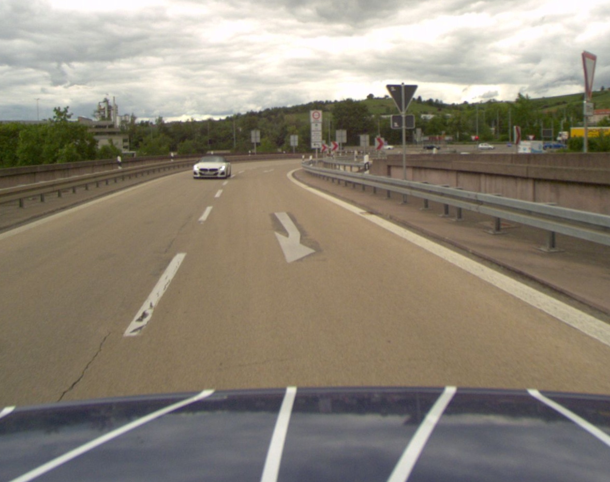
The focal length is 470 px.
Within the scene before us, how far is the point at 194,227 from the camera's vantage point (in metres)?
10.2

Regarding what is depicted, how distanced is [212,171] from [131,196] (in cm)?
878

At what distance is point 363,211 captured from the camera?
1215cm

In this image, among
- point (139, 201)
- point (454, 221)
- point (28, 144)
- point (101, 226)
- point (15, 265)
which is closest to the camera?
point (15, 265)

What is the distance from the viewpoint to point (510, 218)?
645 centimetres

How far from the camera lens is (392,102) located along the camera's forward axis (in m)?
11.3

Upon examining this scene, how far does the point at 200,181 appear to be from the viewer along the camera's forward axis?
2488cm

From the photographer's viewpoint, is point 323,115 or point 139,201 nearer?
point 139,201

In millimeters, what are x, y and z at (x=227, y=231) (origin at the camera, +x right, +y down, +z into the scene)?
(-1549, -210, 9447)

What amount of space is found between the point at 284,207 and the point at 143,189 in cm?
921

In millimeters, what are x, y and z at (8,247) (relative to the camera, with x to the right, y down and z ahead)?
(-5392, 92, 8563)

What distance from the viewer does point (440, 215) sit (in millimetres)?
10307

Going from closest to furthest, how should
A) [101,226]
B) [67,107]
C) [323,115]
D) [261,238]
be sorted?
1. [261,238]
2. [101,226]
3. [323,115]
4. [67,107]

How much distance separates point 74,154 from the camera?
40223 millimetres

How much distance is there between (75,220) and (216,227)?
13.3 ft

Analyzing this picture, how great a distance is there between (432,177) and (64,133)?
39263 millimetres

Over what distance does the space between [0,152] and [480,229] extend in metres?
46.0

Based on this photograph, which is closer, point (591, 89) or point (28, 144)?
point (591, 89)

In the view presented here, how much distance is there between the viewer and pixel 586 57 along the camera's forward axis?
936cm

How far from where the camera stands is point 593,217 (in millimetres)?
6800

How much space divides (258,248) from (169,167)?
30.0m

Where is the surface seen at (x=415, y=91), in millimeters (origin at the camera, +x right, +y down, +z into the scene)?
(2747, -3706, 11279)

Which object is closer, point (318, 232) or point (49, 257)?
point (49, 257)
